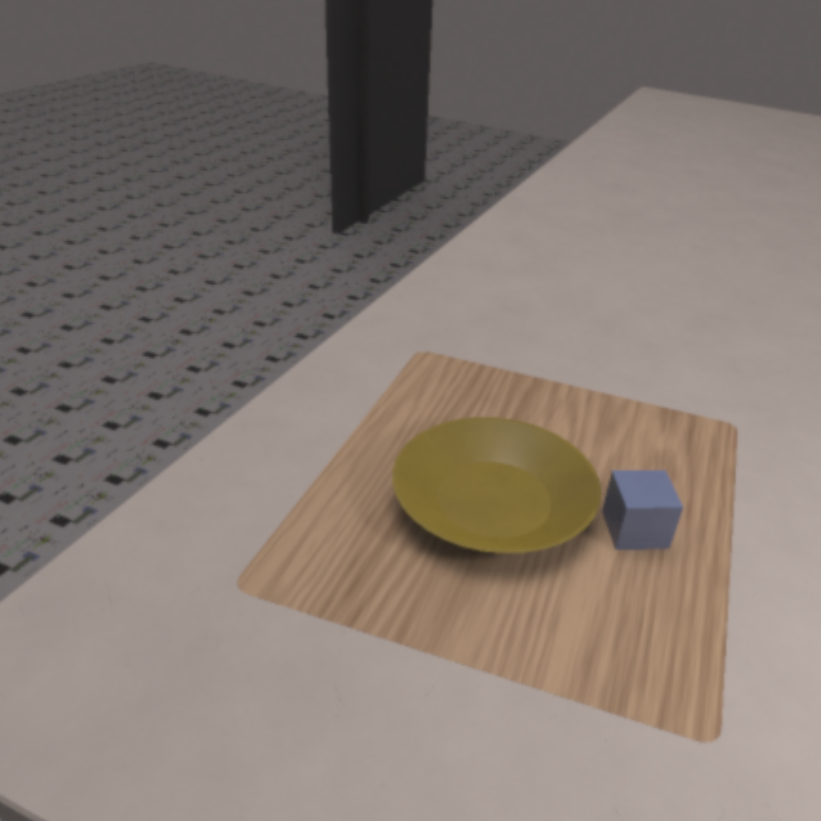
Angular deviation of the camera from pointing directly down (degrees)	55
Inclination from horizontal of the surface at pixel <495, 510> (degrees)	0
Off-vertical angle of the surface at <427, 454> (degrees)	56
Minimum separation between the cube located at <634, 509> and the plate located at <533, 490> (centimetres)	0.5
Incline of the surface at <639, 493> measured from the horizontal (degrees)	0
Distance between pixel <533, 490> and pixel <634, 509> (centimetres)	8.4
